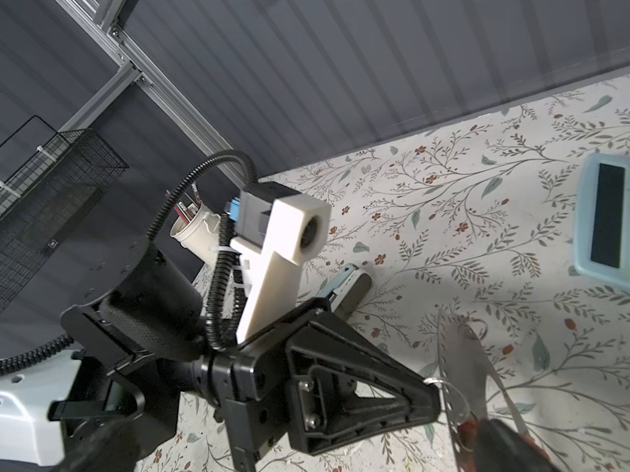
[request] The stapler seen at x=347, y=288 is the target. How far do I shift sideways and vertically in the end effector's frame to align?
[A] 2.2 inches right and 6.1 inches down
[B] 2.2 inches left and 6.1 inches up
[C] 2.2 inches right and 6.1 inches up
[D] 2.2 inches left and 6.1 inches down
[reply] [A]
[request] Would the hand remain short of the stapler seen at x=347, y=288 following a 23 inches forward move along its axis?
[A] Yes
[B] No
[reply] [B]
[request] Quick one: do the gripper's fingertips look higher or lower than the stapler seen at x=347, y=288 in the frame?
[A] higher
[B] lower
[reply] [B]
